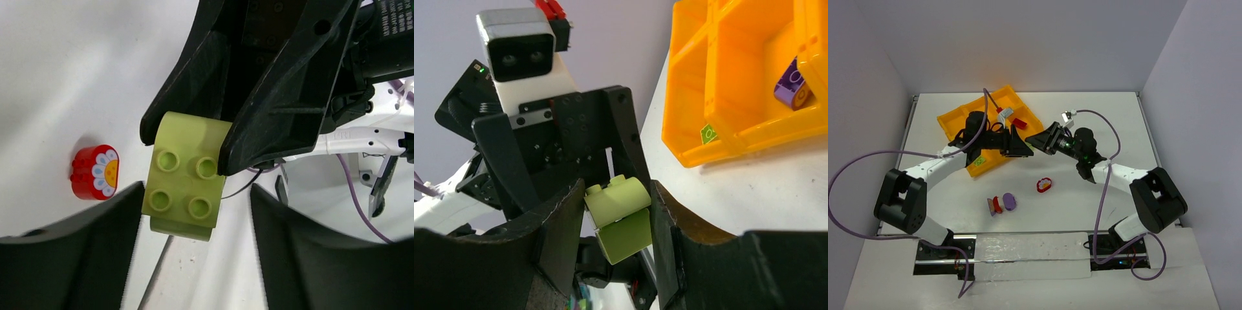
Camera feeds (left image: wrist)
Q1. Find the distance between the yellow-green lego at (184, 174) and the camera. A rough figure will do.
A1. Approximately 10 cm.

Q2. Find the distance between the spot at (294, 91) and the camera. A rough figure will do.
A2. Approximately 13 cm.

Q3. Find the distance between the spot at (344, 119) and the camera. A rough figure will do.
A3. Approximately 27 cm.

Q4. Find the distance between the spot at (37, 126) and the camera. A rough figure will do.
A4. Approximately 26 cm.

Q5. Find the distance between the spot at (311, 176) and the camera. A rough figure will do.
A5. Approximately 115 cm.

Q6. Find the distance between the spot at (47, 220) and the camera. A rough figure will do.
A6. Approximately 26 cm.

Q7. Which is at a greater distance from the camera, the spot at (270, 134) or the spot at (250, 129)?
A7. It would be the spot at (270, 134).

